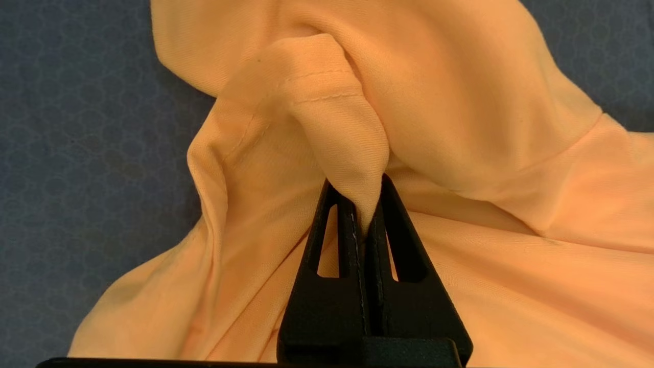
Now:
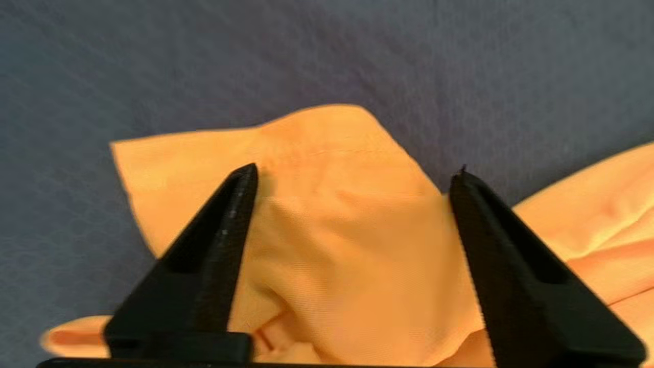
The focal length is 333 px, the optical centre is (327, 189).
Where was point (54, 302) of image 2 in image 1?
[25, 269]
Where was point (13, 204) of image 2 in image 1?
out of view
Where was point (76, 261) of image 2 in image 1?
[53, 226]
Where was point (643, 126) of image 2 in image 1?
out of view
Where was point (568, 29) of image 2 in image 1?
out of view
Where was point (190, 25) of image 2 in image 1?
out of view
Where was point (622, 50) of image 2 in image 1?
out of view
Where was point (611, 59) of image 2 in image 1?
out of view
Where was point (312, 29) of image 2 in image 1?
out of view
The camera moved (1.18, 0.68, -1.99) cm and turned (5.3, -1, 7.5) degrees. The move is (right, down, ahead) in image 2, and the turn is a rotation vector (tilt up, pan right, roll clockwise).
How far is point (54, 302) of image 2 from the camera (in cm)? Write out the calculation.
Same point in image 1: (25, 269)
Lens distortion: small
Corrected for the turn = (25, 269) rotated by (-5.3, 1, -7.5) degrees = (41, 340)
Shift in y = 340 - 302 = 38 px
Pixels from centre = 340 - 189 = 151 px
Depth = (focal length * move down - pixels from centre * move ahead) / shift = (333 * 0.68 - 151 * (-1.99)) / 38 = (226.44 - (-300.49)) / 38 = 526.93 / 38 = 13.9 cm
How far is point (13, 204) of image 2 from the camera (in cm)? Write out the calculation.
Same point in image 1: out of view, so can't triangulate
Depth ~ 13.5 cm
